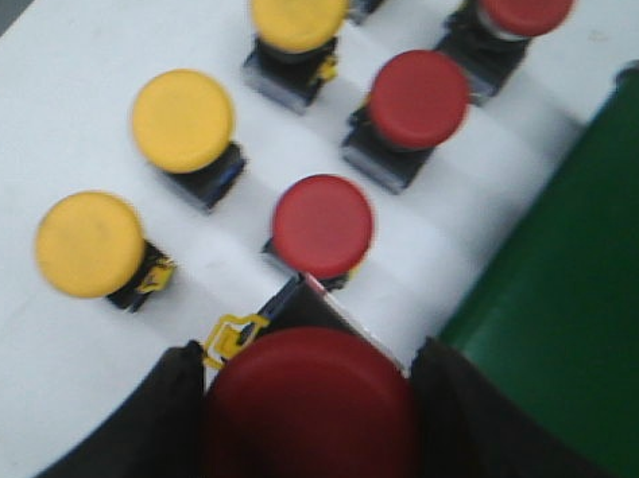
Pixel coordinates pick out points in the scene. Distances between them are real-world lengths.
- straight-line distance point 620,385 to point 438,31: 7.4 in
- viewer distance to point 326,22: 9.9 in
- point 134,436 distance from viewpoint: 3.4 in
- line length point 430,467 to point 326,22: 7.3 in
